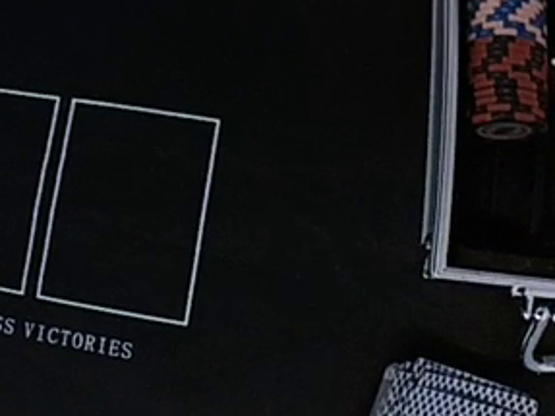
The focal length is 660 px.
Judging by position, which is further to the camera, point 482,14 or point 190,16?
point 190,16

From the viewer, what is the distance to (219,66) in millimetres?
304

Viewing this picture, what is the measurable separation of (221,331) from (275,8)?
154mm

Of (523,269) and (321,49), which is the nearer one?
(523,269)

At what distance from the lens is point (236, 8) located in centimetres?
30.7

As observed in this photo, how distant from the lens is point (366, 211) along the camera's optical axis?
302mm

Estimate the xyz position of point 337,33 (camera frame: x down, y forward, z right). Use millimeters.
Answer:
(-83, 310, 30)

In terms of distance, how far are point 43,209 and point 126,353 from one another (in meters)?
0.08

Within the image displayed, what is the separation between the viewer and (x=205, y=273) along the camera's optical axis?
29.4 centimetres

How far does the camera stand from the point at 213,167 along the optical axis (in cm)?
29.9

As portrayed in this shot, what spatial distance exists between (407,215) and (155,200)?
116 millimetres

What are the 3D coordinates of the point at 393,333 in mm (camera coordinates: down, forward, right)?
(57, 297, 54)

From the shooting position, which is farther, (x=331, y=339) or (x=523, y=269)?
(x=331, y=339)

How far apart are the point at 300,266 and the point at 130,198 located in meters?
0.08

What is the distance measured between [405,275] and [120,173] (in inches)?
5.47

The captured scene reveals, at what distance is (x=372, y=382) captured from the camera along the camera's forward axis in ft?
0.96

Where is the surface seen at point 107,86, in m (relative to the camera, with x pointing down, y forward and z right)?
(-0.057, 0.299, -0.080)

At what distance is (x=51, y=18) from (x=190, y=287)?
0.15 meters

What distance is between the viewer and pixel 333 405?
11.49 inches

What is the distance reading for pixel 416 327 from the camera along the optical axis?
298 millimetres

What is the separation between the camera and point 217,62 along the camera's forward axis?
30.4cm
